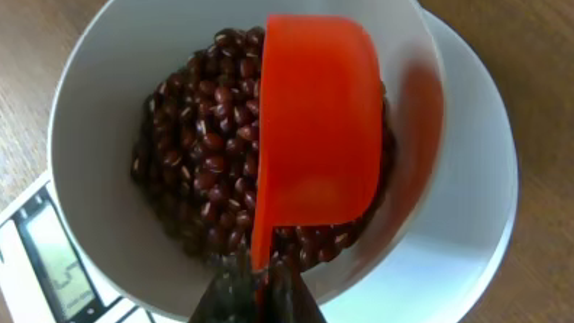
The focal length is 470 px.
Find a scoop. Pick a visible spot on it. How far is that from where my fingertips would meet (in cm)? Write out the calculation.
Where the fingertips would meet: pixel (264, 281), depth ≈ 9.5 cm
Scoop: pixel (319, 78), depth ≈ 10.5 cm
Ahead = object depth − fingertip depth = 10.5 − 9.5 = 1.0 cm
Right of the fingertips ≈ 1.2 cm
Down from the fingertips ≈ -4.2 cm
Straight-line distance = √(ahead² + right² + down²) = √(1.0² + 1.2² + (-4.2)²) = 4.5 cm
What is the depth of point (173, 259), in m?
0.151
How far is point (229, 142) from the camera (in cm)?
16.5
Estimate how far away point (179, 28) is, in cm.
17.8
